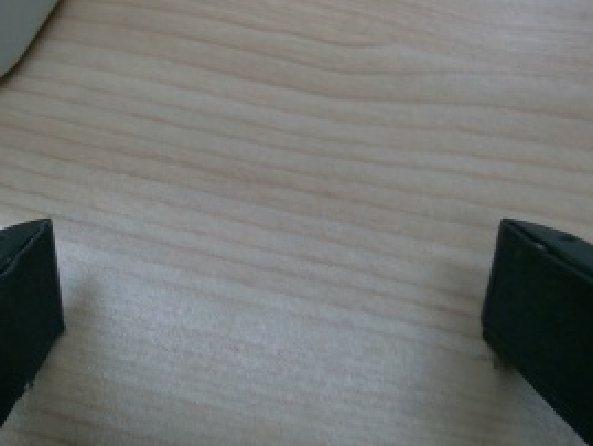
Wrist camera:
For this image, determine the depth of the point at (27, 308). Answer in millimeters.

Approx. 70 millimeters.

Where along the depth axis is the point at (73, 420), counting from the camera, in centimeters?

Approx. 8.6 centimeters.

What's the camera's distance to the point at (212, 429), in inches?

Approx. 3.5 inches.

